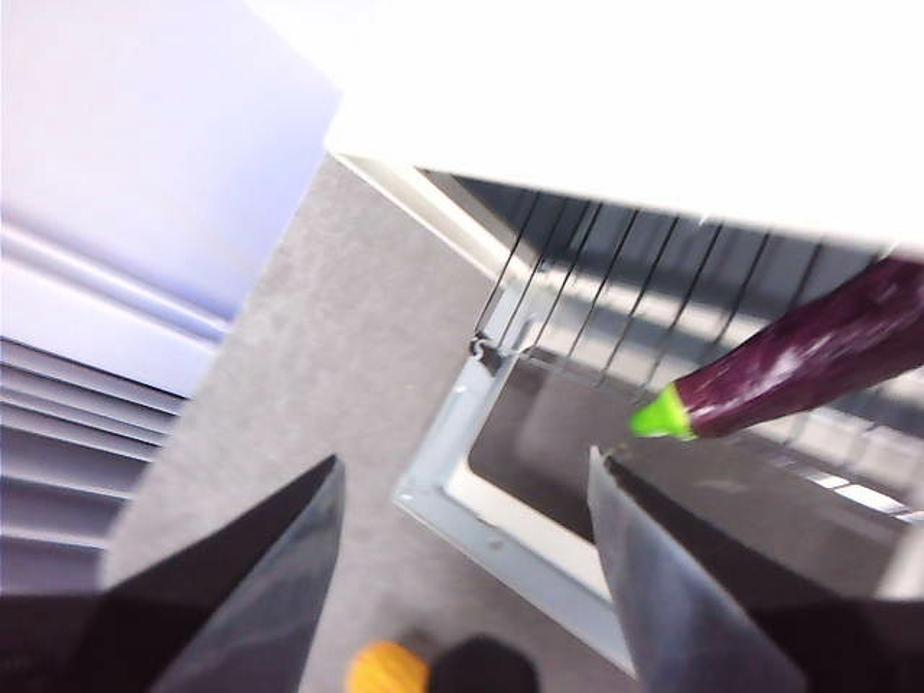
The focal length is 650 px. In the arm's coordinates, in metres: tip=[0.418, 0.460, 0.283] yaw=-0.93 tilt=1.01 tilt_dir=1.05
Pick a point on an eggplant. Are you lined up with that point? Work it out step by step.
Eggplant: at (809, 354)
Going straight down, the gripper lands at: (747, 618)
Gap right in the picture ≈ 0.062 m
Gap up in the picture ≈ 0.072 m
Picture right, in the arm's axes = (cos(yaw), sin(yaw)) = (cos(-0.93), sin(-0.93)) = (0.598, -0.802)
Picture up, in the arm's axes = (-sin(yaw), cos(yaw)) = (0.802, 0.598)
Move = gap right × picture right + gap up × picture up = 0.062 × (0.598, -0.802) + 0.072 × (0.802, 0.598) = (0.095, -0.007) m
New position = tip + move = (0.418, 0.460) + (0.095, -0.007) = (0.513, 0.453) m
Length of the move = √(0.095² + (-0.007)²) = 0.095 m
Lined up (within 0.02 m)? 0.095 ≥ 0.02, so no
